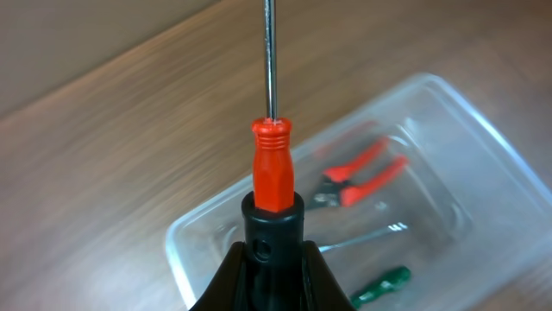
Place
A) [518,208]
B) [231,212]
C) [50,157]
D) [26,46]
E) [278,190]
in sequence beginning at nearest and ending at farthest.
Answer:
[278,190] → [231,212] → [518,208] → [26,46] → [50,157]

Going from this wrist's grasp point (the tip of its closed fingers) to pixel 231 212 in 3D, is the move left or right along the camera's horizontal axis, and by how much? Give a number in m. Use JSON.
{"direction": "left", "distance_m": 0.049}

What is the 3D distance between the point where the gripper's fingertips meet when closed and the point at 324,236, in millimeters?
257

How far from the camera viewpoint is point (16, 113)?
42.8 cm

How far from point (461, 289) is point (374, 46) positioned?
1.094 feet

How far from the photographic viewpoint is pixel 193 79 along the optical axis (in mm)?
419

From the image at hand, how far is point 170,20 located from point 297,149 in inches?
11.72

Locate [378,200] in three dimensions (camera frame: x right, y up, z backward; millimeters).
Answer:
(124, -55, -345)

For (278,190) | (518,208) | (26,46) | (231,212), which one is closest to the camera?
(278,190)

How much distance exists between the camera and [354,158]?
1.188 feet

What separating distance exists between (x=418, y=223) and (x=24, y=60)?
1.837ft

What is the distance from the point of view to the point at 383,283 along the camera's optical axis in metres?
0.301

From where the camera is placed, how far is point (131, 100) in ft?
1.369

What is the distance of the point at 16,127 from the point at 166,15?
28.5 cm

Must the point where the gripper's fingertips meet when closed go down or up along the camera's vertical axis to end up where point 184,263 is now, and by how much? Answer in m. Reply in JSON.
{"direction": "down", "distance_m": 0.064}

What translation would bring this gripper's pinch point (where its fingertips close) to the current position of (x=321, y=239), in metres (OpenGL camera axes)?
(0.054, -0.067, -0.242)

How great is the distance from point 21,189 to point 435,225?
0.554 metres

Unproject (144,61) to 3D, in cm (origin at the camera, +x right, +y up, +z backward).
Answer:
(-20.8, 14.8, -43.6)

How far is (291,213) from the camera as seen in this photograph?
78 millimetres

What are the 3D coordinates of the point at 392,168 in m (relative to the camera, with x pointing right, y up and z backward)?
(0.145, -0.016, -0.352)

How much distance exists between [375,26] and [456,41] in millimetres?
117

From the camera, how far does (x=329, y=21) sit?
0.430m

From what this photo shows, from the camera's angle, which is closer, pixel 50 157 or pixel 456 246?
pixel 456 246

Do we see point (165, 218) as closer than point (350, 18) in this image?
Yes

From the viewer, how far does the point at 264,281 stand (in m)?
0.080

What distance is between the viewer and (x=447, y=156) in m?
0.354
